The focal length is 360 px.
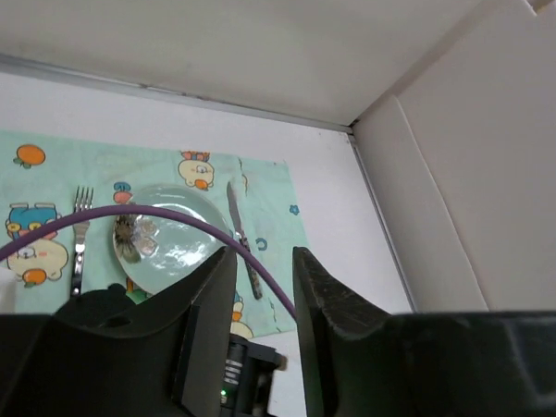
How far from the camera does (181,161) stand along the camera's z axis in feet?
2.232

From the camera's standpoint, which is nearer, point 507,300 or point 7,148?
point 7,148

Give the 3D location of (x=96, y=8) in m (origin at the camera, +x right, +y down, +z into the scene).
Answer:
(-0.279, -0.307, 0.554)

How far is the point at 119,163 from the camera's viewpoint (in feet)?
1.994

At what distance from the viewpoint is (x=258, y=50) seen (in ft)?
2.381

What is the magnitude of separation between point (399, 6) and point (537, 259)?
1.901ft

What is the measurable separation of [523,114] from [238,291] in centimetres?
67.8

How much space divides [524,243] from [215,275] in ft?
2.719

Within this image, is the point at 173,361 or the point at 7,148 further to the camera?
the point at 7,148

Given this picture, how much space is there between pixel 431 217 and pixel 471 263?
0.467 feet

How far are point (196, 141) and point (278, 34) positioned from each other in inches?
10.25

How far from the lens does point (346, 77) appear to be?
2.898ft

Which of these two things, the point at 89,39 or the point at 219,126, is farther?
the point at 219,126

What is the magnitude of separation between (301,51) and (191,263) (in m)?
0.489

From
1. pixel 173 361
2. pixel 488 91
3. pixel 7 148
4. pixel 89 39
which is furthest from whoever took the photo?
pixel 488 91

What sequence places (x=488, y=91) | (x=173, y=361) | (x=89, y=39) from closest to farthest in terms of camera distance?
(x=173, y=361) < (x=89, y=39) < (x=488, y=91)

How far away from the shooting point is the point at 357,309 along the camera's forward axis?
81 millimetres

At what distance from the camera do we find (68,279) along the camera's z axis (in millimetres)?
492

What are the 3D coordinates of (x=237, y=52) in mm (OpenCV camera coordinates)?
(-80, -307, 712)

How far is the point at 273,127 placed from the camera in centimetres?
87.5

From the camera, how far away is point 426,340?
0.032 meters

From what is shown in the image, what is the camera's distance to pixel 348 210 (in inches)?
35.46

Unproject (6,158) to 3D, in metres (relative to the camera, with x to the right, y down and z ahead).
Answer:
(-0.390, -0.071, 0.512)
